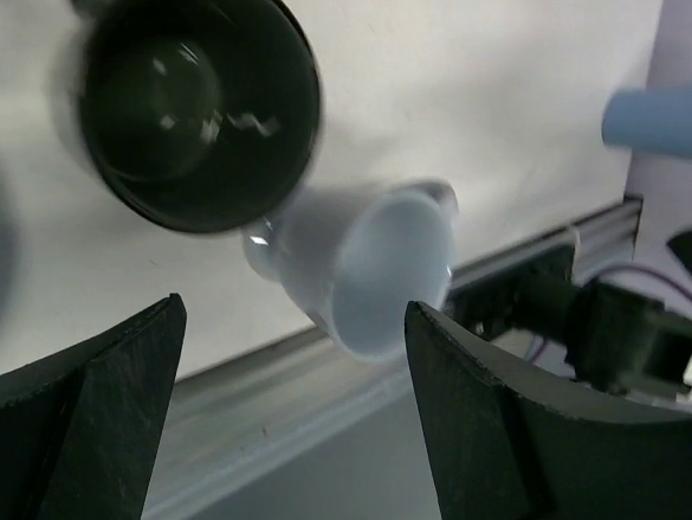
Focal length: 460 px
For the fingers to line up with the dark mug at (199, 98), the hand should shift 5.3cm to the left.
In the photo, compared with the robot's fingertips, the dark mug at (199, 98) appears higher.
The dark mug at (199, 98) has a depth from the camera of 23.3cm.
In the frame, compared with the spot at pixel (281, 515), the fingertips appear higher.
